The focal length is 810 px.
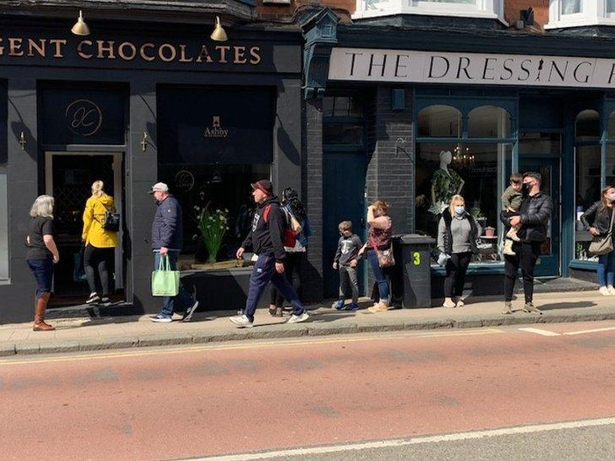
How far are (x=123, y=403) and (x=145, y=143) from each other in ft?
19.4

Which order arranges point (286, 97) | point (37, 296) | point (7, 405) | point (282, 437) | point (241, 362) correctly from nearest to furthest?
point (282, 437)
point (7, 405)
point (241, 362)
point (37, 296)
point (286, 97)

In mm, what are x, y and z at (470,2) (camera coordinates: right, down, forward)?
(2787, -3904, 13849)

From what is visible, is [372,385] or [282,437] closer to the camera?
[282,437]

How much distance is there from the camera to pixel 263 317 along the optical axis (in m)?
12.0

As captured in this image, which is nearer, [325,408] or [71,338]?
[325,408]

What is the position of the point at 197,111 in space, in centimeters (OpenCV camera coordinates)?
(-175, -190, 1284)

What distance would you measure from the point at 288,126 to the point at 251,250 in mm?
2162

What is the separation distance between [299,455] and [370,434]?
727mm

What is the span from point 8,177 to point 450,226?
6.85m

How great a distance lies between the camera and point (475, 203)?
14508 millimetres

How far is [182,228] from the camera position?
12.5m

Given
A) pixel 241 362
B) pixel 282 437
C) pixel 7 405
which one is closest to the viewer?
pixel 282 437

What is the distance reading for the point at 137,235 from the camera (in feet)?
40.5

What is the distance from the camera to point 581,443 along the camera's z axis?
5814 millimetres

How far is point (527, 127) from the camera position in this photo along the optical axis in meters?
15.1

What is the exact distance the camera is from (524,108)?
15.1 m

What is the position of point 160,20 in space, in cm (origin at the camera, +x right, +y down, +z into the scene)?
(-219, -312, 1193)

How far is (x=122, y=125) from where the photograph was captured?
41.0 ft

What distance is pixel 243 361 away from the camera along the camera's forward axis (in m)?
9.09

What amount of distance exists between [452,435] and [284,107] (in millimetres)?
7924

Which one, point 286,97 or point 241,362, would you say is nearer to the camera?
point 241,362

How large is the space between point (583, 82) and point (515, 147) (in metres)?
1.66
